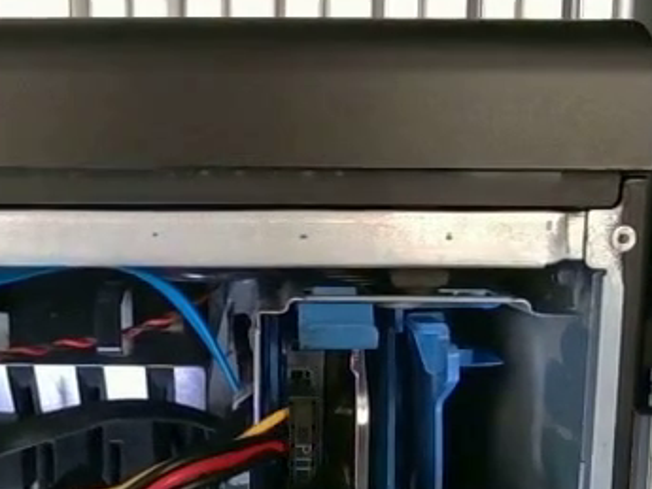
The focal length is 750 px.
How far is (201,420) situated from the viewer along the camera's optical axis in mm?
214

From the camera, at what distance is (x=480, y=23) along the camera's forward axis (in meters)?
0.152

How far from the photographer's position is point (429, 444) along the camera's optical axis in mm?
192

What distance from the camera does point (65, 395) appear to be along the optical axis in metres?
0.212

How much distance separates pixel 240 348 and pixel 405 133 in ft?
0.305

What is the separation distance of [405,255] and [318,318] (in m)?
0.025

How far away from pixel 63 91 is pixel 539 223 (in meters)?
0.094

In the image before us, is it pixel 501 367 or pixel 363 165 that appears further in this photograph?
pixel 501 367

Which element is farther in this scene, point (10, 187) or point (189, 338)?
point (189, 338)

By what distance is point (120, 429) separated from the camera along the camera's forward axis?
0.714 ft

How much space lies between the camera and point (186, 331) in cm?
21.0

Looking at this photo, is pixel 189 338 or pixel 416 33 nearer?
pixel 416 33

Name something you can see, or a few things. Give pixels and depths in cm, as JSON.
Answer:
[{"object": "disk", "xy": [333, 416], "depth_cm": 16.6}]

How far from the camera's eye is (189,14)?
311 millimetres

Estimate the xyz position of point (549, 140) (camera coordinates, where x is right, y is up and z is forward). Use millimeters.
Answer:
(42, 19, 146)

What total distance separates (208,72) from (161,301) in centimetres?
8.6

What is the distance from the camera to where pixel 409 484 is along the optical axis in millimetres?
207

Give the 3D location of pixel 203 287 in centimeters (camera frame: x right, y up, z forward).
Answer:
(-3.4, -1.2, 20.4)
